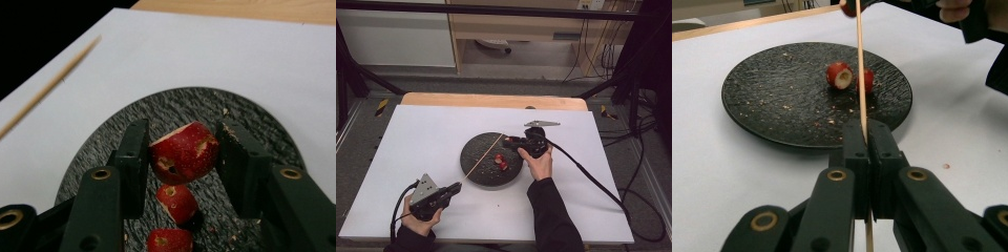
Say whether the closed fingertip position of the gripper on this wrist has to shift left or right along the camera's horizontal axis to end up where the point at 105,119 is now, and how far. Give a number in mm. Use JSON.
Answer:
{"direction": "left", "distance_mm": 89}

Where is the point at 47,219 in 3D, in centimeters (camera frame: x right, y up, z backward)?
(-3.4, -2.6, -6.3)

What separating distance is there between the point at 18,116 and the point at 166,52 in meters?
0.272

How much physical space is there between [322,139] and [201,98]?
0.356ft

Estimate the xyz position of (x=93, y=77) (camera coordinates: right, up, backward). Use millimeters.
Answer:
(-124, 81, -374)

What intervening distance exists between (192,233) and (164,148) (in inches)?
4.03

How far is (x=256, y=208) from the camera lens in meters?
0.077

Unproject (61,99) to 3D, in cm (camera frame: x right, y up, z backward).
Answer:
(-17.3, 4.4, -36.8)

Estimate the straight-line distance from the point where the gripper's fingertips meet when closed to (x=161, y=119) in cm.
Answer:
12.6

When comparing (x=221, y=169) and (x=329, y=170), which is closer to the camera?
(x=221, y=169)

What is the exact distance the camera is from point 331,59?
226 mm

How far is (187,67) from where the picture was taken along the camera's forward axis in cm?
30.0

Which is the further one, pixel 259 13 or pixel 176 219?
pixel 259 13

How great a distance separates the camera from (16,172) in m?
0.294

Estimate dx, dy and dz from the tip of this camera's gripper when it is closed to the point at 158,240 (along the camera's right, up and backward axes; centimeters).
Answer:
(-1.3, -6.5, -3.0)

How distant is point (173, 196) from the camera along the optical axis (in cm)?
15.5

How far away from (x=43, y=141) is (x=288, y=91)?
0.309 m

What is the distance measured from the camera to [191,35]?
347 mm

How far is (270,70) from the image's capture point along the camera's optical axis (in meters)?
0.246

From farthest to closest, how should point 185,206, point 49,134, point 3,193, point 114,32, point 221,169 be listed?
point 114,32 → point 49,134 → point 3,193 → point 185,206 → point 221,169

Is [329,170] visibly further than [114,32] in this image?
No

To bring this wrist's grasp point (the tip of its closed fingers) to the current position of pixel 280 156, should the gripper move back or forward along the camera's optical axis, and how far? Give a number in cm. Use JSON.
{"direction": "forward", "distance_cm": 5.2}

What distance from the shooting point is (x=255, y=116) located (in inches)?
7.49

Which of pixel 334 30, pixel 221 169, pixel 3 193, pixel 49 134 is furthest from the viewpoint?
pixel 49 134

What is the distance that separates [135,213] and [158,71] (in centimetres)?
26.3

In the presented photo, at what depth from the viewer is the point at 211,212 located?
0.549 feet

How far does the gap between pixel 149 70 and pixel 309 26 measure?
204mm
